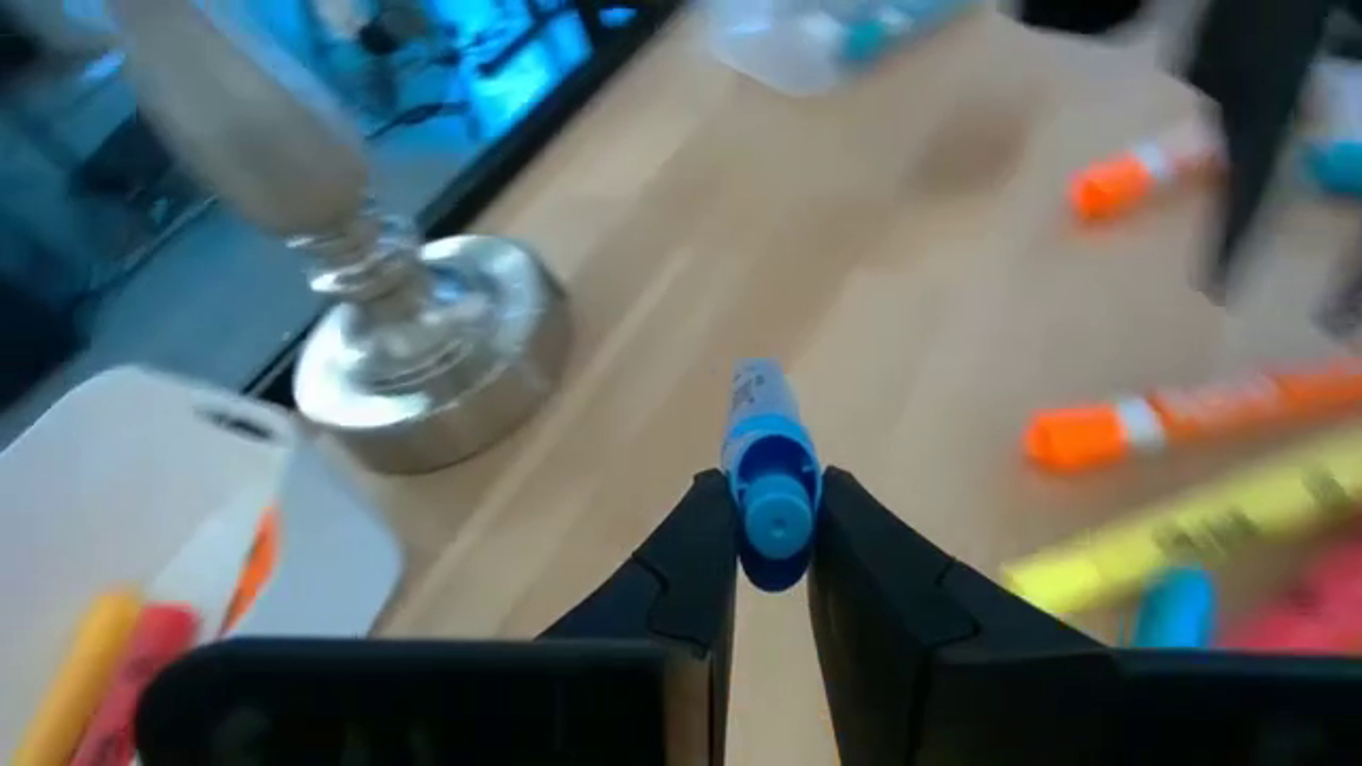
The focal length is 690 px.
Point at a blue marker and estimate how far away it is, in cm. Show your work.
Pixel: (769, 473)
Edges: (729, 482), (819, 463)
Size in pixels = √((819 − 729)² + (482 − 463)²) = 92 px
Physical size ≈ 1.3 cm
Distance = focal length × physical size / size in pixels = 690 × 1.3 / 92 = 9.8 cm
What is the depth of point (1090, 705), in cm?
3.5
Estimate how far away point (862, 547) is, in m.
0.079
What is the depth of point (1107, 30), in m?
0.207
